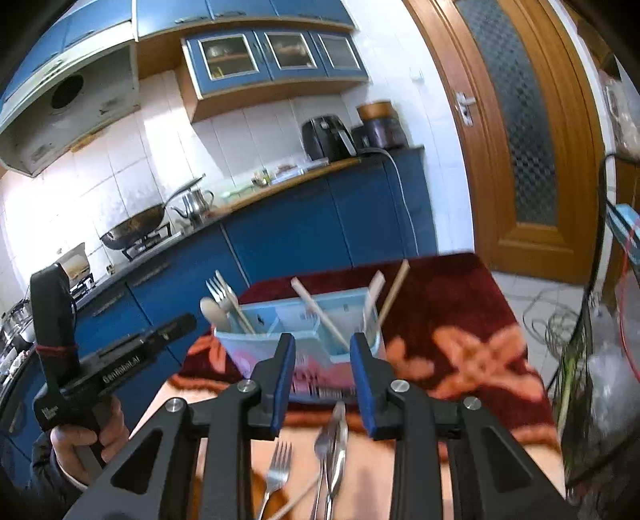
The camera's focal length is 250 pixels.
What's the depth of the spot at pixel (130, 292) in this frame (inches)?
About 24.1 inches.

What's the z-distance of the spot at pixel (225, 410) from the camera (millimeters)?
The spot at pixel (225, 410) sits about 67 millimeters away.

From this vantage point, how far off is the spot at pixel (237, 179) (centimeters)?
It's 121.2 centimeters away.

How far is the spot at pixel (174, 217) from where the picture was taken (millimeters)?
1044 millimeters from the camera.

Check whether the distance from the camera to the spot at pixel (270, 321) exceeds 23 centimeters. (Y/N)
Y

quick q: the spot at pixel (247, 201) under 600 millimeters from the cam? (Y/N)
N

